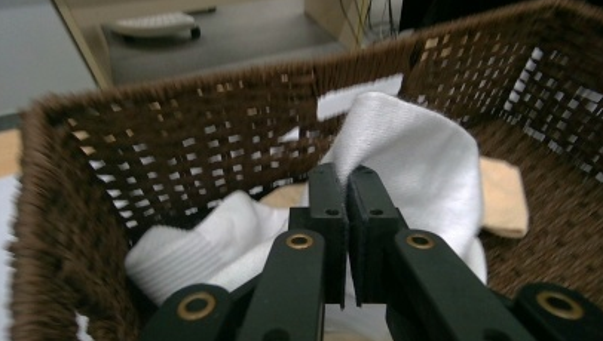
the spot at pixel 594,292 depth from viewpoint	8.3 inches
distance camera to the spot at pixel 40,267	3.9 inches
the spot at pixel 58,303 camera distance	4.1 inches
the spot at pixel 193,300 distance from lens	2.3 inches
